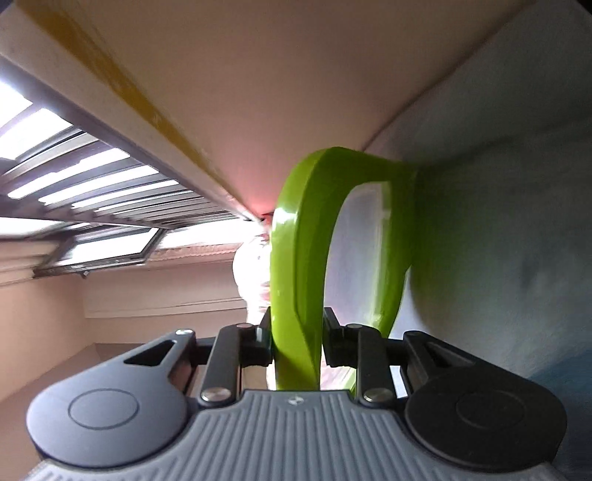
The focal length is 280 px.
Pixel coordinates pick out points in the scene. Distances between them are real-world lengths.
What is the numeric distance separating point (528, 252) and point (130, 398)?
194 millimetres

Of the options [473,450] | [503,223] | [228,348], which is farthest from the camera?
[503,223]

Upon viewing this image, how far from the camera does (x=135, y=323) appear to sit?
217.3 cm

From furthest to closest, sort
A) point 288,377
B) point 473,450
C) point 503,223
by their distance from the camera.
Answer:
point 503,223 → point 288,377 → point 473,450

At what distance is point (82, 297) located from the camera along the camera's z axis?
207.4cm

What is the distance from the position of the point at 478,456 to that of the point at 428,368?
0.036 meters

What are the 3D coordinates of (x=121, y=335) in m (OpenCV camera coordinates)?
(-1.724, 0.802, 2.170)

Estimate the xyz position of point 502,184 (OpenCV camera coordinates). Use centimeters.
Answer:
(12.3, -4.1, 13.1)

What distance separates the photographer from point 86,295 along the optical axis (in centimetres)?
208.2

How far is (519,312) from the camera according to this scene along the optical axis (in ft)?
0.441

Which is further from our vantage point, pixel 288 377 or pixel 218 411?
pixel 288 377

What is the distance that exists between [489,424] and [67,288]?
112.49 inches

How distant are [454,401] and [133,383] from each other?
0.077 m

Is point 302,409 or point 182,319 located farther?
point 182,319

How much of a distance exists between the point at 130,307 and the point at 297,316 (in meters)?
2.613

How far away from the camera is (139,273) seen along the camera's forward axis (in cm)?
213.6

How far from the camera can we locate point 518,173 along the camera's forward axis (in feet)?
0.372

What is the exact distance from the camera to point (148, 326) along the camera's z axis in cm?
218.9

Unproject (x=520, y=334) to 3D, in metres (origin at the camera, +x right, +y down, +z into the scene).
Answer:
(0.146, 0.054, 0.133)

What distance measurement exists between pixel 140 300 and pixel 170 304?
307 mm

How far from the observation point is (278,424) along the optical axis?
5.0cm

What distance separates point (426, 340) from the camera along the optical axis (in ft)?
0.276

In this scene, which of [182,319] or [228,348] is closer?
[228,348]
